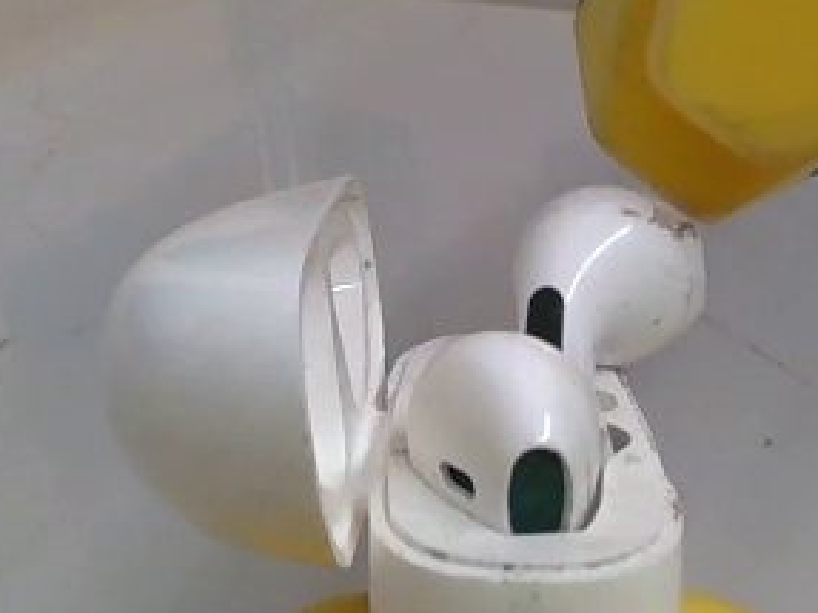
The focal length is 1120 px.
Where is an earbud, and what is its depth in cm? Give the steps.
Position in the image: (500, 426)
Endpoints: (400, 431), (602, 431)
Size in pixels = 602 - 400 = 202 px
Real size: about 1.4 cm
Distance from the camera = focal length * real size / size in pixels = 1120 * 1.4 / 202 = 7.8 cm
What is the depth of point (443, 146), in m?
0.525
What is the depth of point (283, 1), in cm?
74.2
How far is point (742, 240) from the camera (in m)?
0.433
